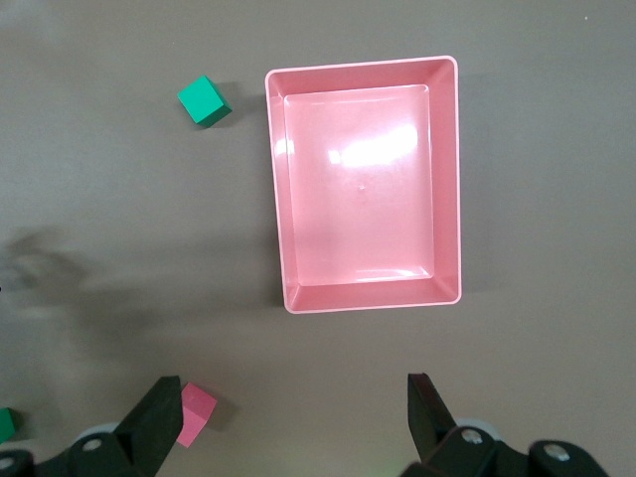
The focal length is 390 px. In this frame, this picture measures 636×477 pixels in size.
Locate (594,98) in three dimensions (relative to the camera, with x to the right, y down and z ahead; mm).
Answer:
(406, -209, 564)

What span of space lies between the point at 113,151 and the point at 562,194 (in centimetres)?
70.2

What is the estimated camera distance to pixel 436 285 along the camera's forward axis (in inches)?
23.13

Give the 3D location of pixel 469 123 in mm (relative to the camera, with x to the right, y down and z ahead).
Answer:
(225, -175, 576)

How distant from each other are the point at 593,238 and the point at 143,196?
71.4 cm

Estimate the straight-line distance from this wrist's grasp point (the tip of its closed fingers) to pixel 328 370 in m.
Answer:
0.511

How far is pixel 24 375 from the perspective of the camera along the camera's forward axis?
0.668 metres

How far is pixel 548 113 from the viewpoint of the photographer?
56.9cm

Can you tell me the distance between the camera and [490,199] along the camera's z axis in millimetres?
594

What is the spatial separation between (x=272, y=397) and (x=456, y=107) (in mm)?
536

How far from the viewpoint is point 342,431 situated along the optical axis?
0.667 meters

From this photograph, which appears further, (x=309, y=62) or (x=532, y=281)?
(x=532, y=281)

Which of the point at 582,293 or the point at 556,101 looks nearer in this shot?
the point at 556,101

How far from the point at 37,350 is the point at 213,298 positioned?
0.328 meters

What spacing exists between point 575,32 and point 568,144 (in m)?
0.158

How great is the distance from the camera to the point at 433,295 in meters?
0.551

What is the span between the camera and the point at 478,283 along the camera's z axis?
616 mm

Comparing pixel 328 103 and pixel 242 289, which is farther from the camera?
pixel 242 289

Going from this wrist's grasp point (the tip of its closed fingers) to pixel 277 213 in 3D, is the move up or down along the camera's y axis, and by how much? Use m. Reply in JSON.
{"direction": "up", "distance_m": 0.096}

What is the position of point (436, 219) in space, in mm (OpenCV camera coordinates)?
(178, -32, 588)

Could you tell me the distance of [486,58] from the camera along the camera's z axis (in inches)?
22.02

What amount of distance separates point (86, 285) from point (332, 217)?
425mm

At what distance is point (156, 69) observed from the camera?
577 millimetres

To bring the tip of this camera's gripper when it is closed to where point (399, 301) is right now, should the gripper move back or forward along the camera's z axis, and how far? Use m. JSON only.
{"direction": "forward", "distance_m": 0.375}

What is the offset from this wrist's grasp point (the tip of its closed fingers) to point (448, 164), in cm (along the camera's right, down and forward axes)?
(18.5, -16.2, 35.7)
